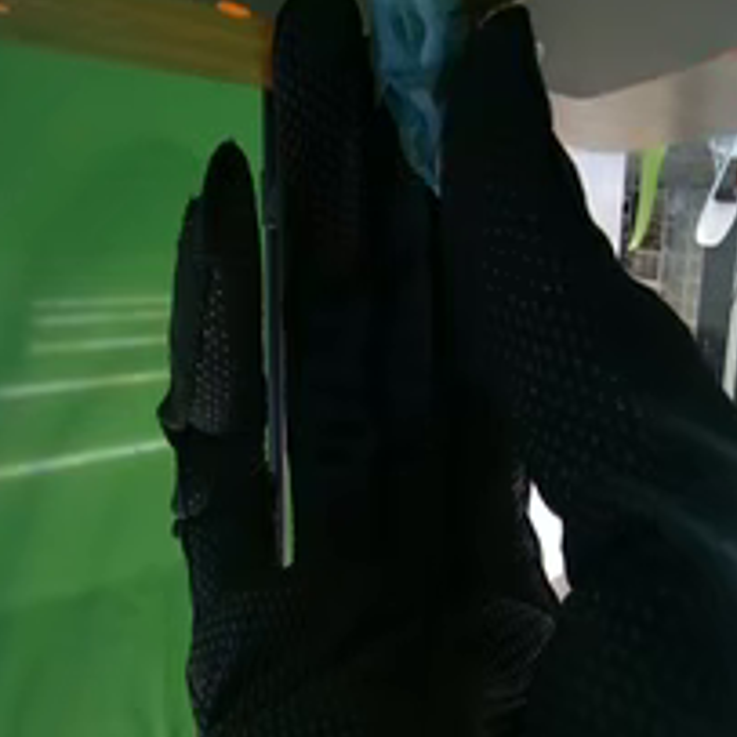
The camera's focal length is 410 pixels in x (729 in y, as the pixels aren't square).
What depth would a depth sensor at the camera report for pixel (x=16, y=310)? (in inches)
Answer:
37.3 inches
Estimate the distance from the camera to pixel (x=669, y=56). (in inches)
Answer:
11.3 inches
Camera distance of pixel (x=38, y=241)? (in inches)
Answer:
37.3 inches
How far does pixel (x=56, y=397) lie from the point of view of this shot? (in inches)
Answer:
39.6 inches
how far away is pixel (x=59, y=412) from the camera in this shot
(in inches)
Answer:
39.8 inches
